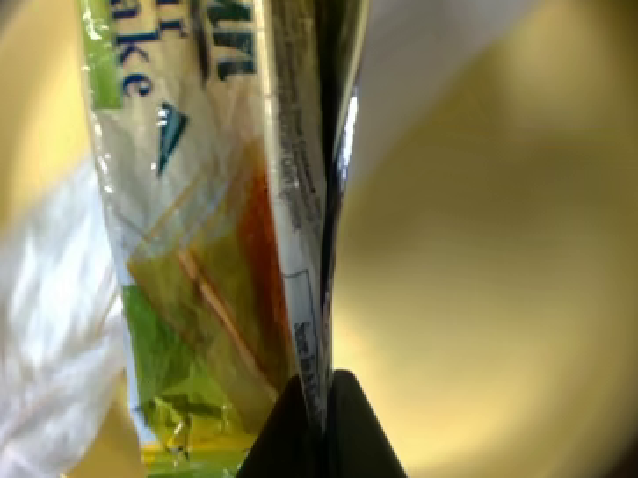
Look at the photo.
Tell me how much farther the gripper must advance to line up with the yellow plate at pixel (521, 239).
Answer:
0.070 m.
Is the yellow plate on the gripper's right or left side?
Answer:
I'm going with right.
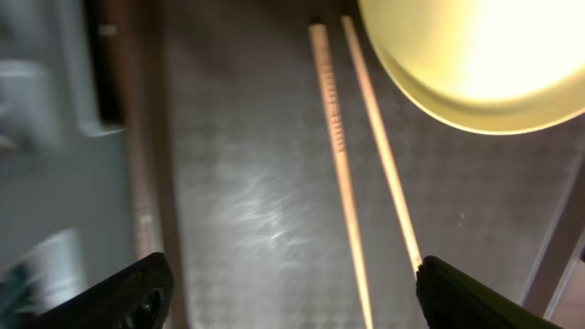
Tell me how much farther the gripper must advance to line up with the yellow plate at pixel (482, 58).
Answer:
0.116 m.
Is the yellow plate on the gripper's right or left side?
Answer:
I'm going with right.
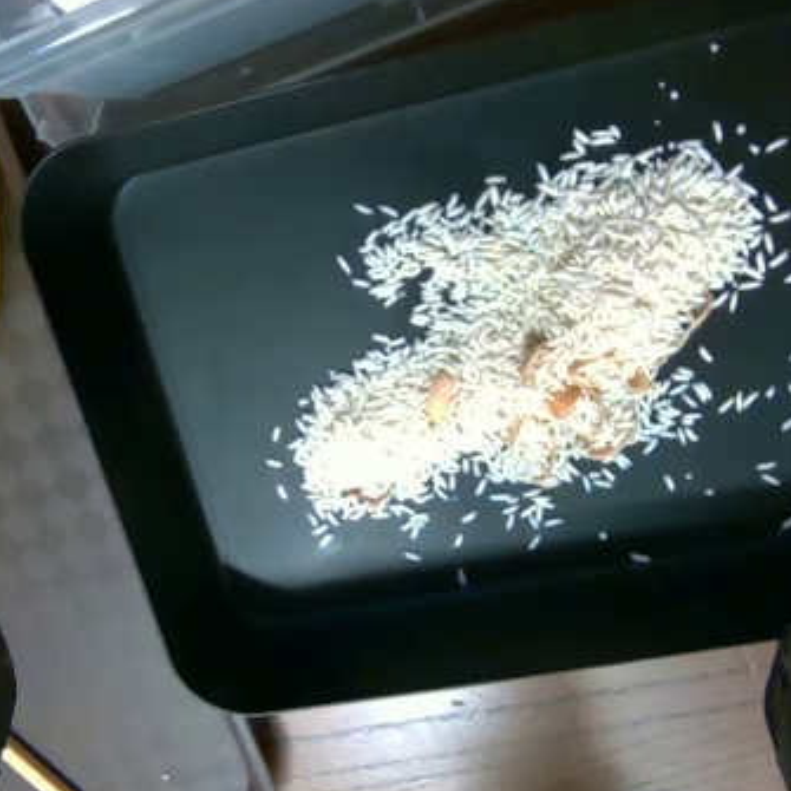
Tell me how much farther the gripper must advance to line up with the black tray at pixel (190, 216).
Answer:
0.176 m.
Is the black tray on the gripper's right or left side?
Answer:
I'm going with left.
